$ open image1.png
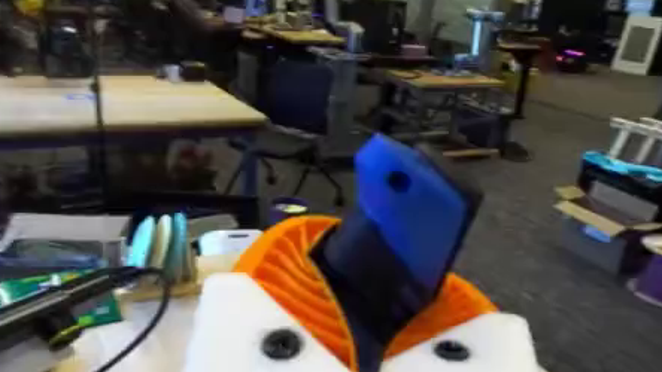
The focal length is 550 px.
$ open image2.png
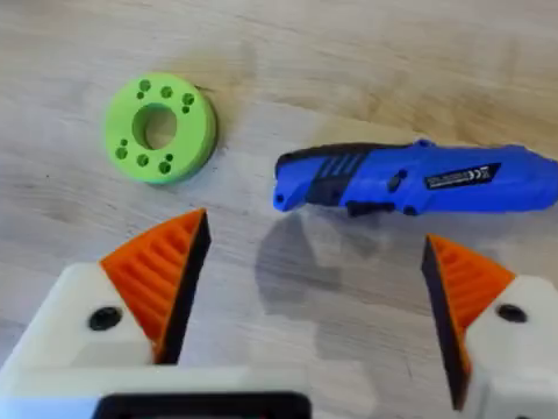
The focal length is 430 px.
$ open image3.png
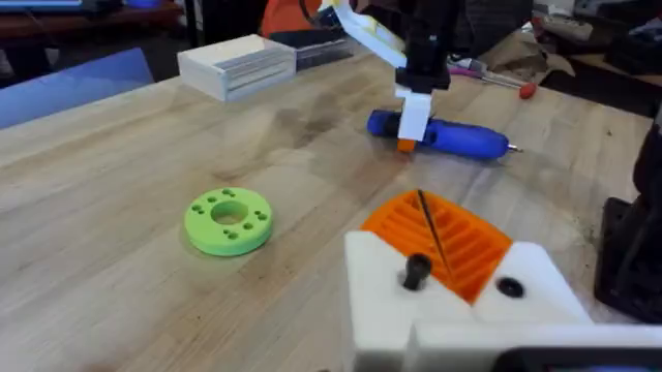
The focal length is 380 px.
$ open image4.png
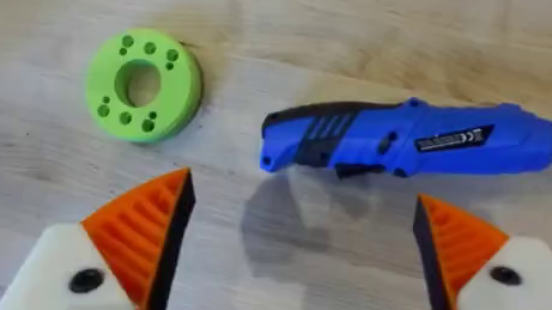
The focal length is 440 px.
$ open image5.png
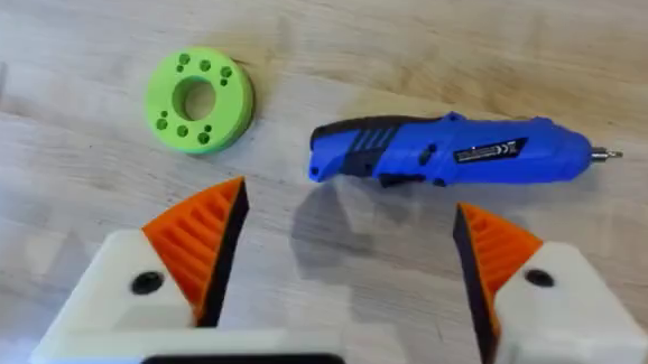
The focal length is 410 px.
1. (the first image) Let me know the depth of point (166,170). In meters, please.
Looks like 2.95 m.
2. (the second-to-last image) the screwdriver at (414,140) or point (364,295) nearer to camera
That's the screwdriver at (414,140).
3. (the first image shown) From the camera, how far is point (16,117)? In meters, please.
Approximately 2.07 m.
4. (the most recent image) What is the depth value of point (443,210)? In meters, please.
That's 0.33 m.
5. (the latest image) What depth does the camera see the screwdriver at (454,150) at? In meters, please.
I'd say 0.28 m.
